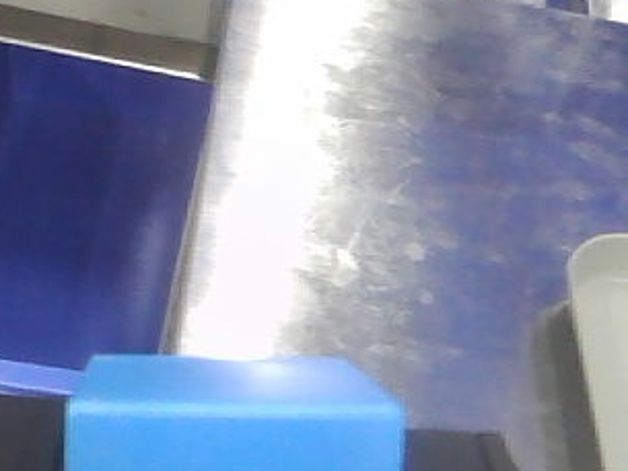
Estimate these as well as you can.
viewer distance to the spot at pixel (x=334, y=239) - 0.387 meters
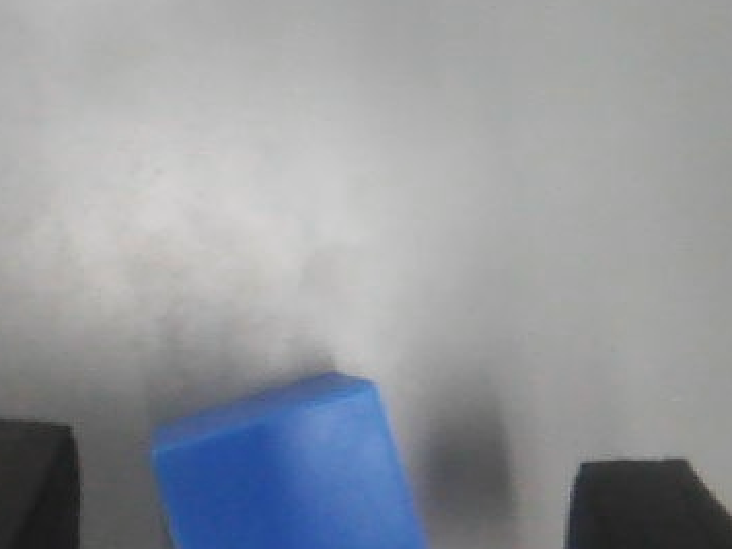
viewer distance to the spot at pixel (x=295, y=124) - 0.185 meters
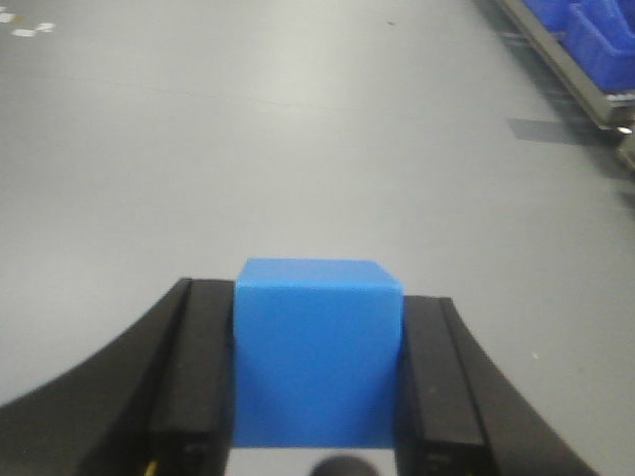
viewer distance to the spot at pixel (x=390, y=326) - 0.103 meters
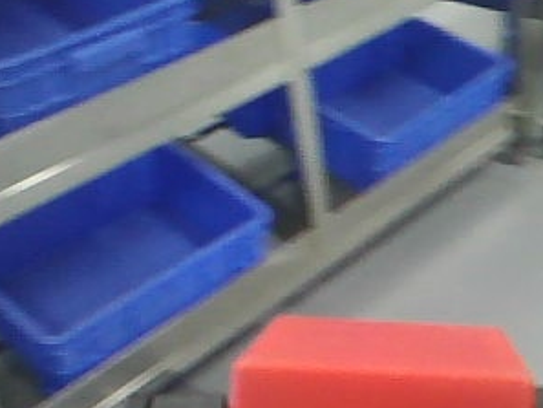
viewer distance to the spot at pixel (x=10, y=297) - 1.543 meters
